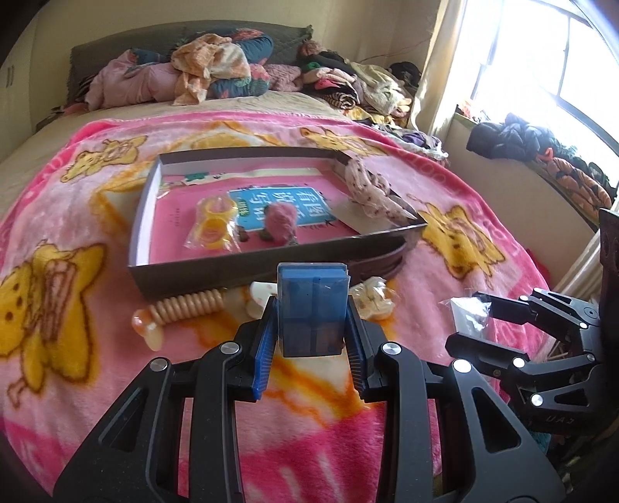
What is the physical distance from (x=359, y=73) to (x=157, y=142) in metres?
1.740

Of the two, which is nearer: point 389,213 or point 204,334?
point 204,334

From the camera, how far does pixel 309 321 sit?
3.90 inches

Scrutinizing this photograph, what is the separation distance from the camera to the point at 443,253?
0.281 m

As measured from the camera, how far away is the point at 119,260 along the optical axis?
17.7cm

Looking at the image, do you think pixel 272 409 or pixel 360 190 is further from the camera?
pixel 360 190

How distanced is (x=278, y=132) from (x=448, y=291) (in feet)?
1.664

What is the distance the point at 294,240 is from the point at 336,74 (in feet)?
5.428

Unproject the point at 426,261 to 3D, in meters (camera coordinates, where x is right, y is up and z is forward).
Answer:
(0.141, -0.018, 0.261)

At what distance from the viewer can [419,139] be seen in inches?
51.93

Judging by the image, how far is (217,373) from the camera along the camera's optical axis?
63 millimetres

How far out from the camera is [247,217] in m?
0.255

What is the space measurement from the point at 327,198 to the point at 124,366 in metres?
0.301

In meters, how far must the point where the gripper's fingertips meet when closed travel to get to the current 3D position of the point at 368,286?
0.077

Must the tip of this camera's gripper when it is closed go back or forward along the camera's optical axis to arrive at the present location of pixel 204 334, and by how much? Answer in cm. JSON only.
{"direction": "forward", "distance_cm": 2.4}

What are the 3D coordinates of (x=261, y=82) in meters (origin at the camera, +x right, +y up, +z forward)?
(-0.243, 0.839, 0.995)

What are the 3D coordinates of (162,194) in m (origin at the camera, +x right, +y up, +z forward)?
(-0.189, 0.067, 0.261)

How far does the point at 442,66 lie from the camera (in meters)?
1.200

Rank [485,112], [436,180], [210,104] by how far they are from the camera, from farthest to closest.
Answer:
[485,112] > [210,104] > [436,180]

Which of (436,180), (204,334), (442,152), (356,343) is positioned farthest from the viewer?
(442,152)

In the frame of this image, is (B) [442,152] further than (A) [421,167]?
Yes

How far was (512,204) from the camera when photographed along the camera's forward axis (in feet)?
3.622

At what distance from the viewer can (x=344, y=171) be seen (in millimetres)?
390

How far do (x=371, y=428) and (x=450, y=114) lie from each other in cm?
205.2

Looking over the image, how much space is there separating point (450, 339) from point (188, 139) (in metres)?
0.538

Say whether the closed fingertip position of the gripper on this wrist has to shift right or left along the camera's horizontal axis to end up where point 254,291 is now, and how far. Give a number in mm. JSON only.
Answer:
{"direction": "left", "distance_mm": 37}

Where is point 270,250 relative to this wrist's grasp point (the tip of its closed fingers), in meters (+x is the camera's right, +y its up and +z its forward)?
(-0.028, 0.031, 0.042)
